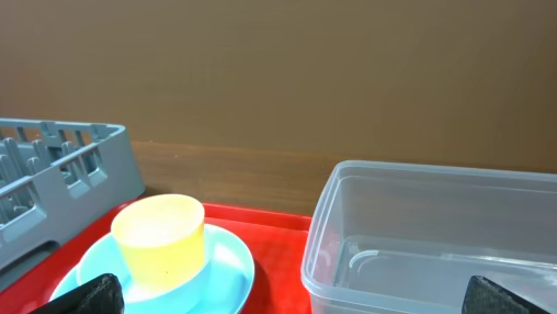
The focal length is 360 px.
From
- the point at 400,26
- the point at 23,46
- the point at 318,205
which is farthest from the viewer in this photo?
the point at 23,46

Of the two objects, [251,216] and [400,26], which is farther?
[400,26]

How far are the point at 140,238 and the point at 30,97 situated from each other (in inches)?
26.59

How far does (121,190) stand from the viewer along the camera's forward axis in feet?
1.613

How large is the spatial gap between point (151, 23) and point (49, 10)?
0.708 ft

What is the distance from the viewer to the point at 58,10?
0.673 meters

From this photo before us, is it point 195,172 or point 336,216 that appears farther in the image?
point 195,172

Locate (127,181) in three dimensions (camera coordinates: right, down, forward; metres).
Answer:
(-0.210, 0.035, 0.504)

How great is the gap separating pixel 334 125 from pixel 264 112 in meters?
0.126

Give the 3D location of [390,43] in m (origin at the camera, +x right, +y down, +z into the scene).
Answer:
(0.169, -0.170, 0.527)

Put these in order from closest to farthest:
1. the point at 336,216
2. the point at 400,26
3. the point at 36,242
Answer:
the point at 336,216 → the point at 36,242 → the point at 400,26

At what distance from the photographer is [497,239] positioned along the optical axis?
0.344m

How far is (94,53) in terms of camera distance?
0.689 m

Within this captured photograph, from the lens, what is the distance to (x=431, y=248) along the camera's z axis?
1.196 ft

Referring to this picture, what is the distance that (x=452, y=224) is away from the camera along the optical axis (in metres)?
0.351

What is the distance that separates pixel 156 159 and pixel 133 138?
14.2 cm

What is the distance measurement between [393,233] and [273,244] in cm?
13.3

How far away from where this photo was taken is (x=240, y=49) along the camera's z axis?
600 millimetres

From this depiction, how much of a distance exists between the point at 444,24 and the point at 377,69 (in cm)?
11.0

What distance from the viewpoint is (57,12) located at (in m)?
0.675

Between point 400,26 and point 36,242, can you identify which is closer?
point 36,242

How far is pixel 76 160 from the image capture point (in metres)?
0.430

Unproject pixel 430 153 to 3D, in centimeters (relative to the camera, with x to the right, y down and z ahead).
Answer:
(25.1, -0.6, 57.6)
